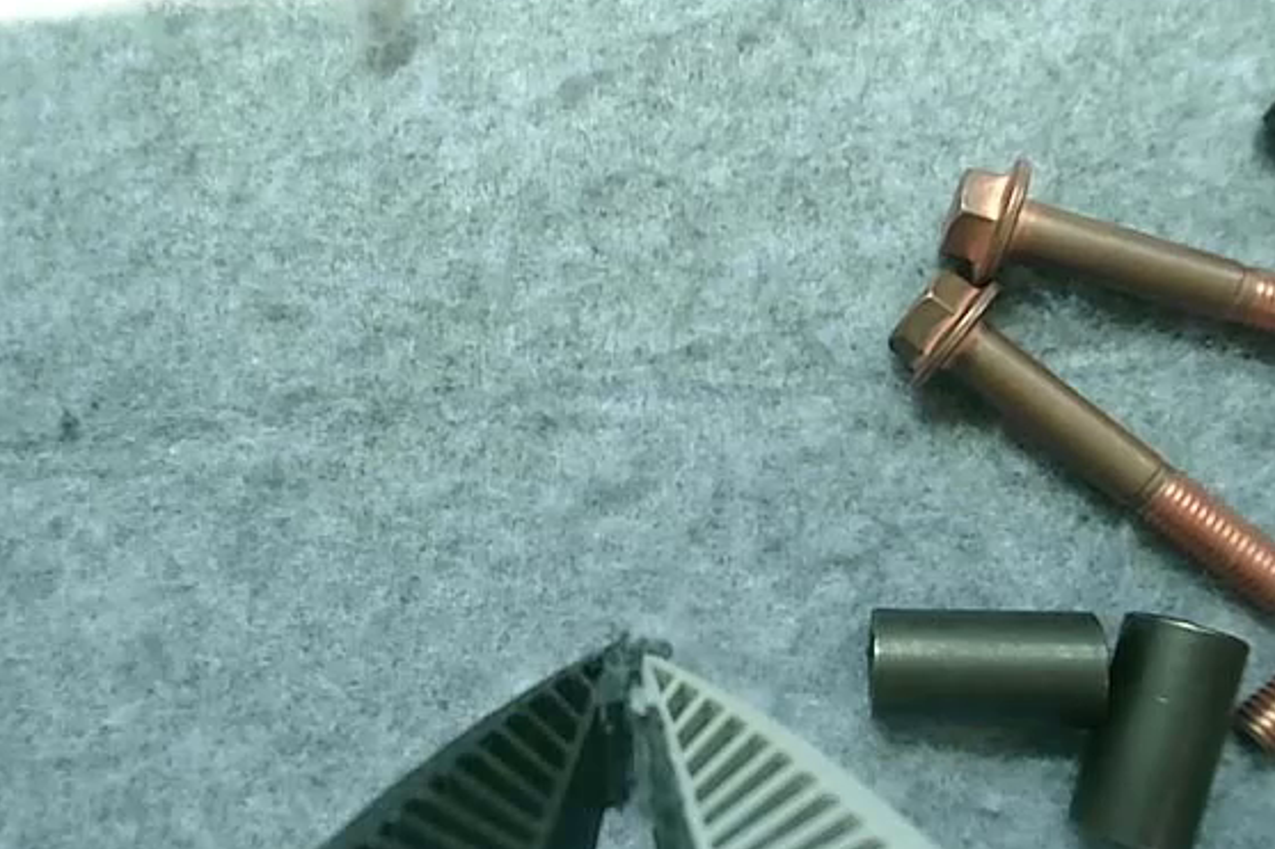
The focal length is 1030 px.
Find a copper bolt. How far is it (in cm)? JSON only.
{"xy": [941, 332], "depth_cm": 16.1}
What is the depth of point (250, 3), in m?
0.200
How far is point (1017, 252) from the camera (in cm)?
16.7
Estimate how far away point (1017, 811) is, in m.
0.166
